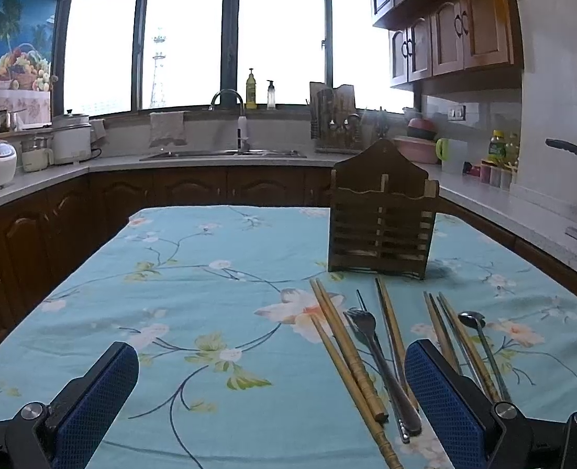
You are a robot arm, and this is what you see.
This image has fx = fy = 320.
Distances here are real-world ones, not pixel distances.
What's the distance between pixel [123, 125] and pixel [396, 14]?
1.81 m
What's the distance between pixel [102, 28] and pixel [172, 266]?
2.32 m
What's the distance between pixel [29, 71] and pixel [440, 259]?
2.43 m
Compute the depth of pixel [29, 71] in camera coordinates.
1.41 m
Is the camera more than 0.08 m away from pixel [219, 468]? Answer yes or no.
yes
